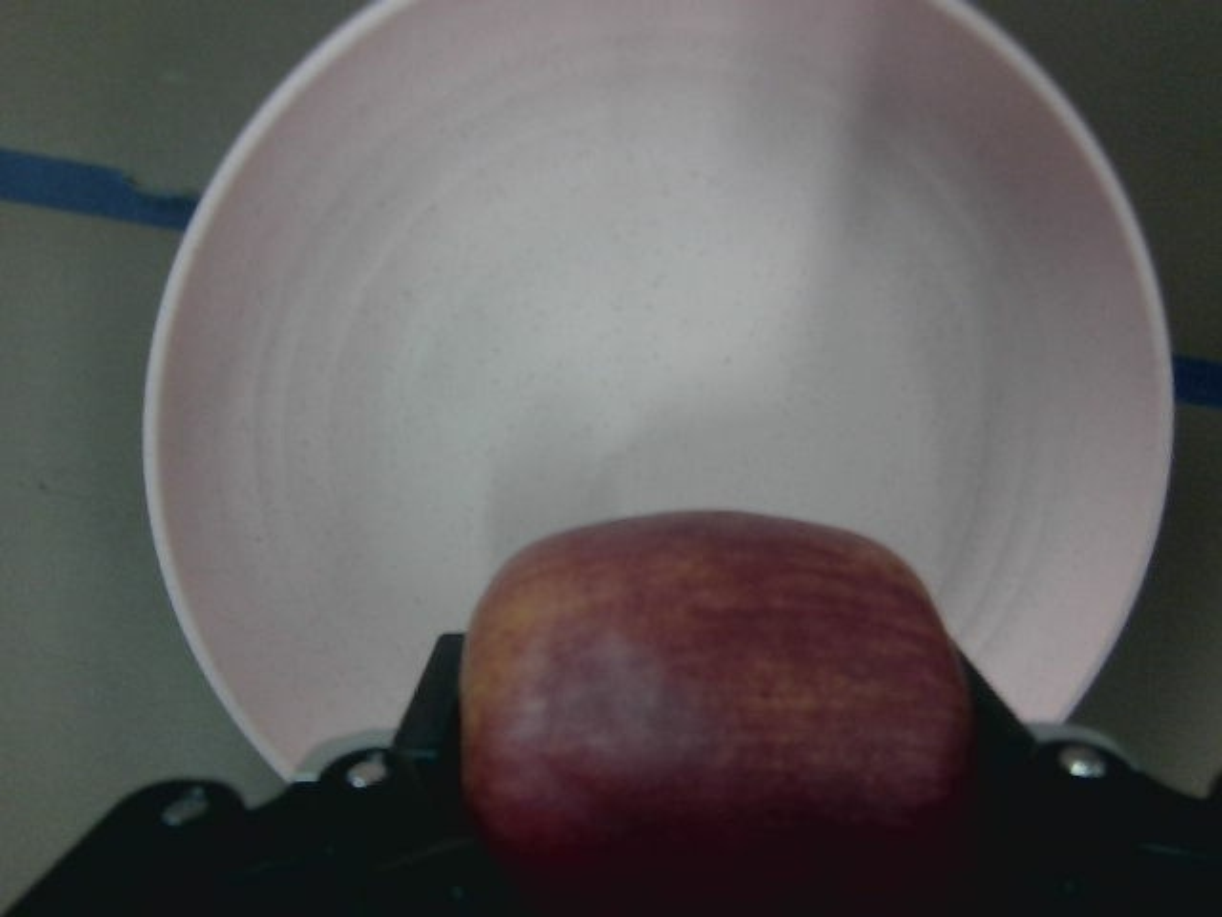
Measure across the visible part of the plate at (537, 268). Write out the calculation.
Actual size: about 19.1 cm
Opposite edges: (147, 401), (1164, 330)
Size in the image = sqrt((1164 - 147)^2 + (401 - 330)^2) = 1019 px
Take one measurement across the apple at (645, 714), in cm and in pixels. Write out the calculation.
Actual size: about 6.8 cm
Opposite edges: (461, 714), (970, 714)
Size in the image = 970 - 461 = 509 px
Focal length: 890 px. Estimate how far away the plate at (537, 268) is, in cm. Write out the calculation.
Depth = focal length * actual size / size in the image = 890 * 19.1 / 1019 = 16.7 cm
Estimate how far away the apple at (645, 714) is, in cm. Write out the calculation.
Depth = focal length * actual size / size in the image = 890 * 6.8 / 509 = 11.9 cm
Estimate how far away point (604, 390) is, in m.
0.191
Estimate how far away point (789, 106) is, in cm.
17.4
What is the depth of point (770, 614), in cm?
12.1
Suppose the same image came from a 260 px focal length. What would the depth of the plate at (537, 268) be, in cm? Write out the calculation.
Depth = focal length * actual size / size in the image = 260 * 19.1 / 1019 = 4.9 cm
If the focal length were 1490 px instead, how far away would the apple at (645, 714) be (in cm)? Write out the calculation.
Depth = focal length * actual size / size in the image = 1490 * 6.8 / 509 = 19.9 cm
